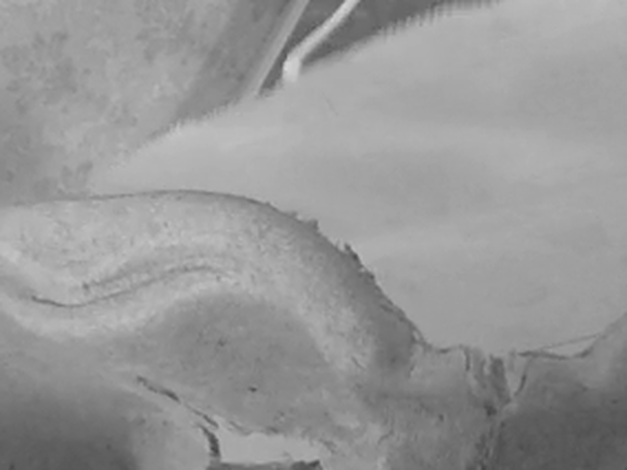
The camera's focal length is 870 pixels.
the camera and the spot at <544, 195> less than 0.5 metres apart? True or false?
true
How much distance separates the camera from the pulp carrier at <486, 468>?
The pulp carrier at <486, 468> sits about 0.077 metres away.
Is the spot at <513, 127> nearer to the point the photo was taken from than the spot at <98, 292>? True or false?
false
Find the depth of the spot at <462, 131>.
That's 0.283 metres.
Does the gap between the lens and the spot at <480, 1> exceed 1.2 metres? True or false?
false
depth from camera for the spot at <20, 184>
I'd say 0.626 metres.
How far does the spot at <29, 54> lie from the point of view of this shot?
0.596 metres, roughly.
